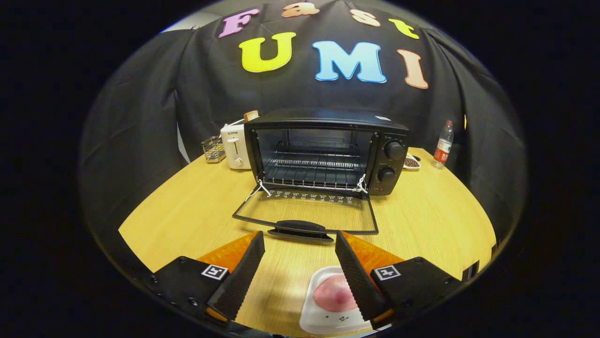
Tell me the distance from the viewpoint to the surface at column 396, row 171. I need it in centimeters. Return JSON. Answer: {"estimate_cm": 28.2}
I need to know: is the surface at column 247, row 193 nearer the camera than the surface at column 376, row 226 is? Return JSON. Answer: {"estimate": false}
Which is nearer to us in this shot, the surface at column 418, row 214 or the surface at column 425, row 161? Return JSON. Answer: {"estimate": "surface at column 418, row 214"}
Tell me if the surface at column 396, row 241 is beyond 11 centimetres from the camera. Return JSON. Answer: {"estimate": true}
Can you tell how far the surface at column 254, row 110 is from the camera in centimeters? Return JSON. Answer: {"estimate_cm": 68.1}
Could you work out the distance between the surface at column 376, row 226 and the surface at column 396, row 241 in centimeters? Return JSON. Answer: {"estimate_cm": 5.9}
